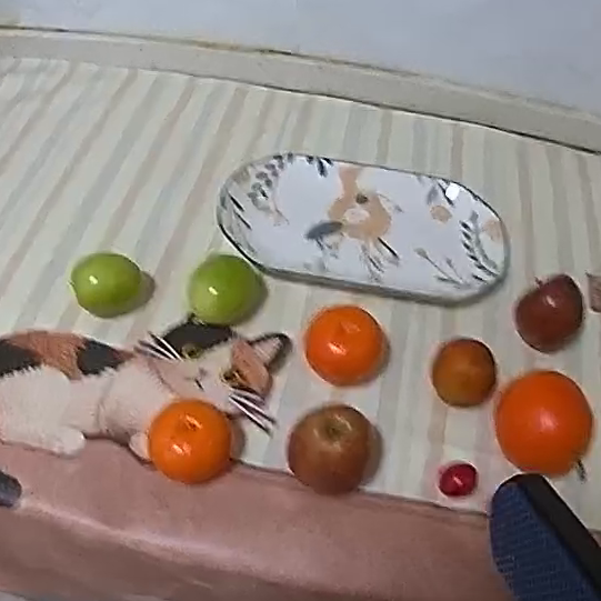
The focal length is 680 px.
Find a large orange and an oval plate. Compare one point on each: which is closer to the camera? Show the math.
Large orange: at (544, 414), depth ~ 46.0 cm
Oval plate: at (310, 219), depth ~ 66.2 cm
Comparison: 46.0 < 66.2
Closer to the camera: large orange
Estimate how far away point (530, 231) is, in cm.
65.7
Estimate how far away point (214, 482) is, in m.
0.499
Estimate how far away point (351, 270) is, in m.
0.619
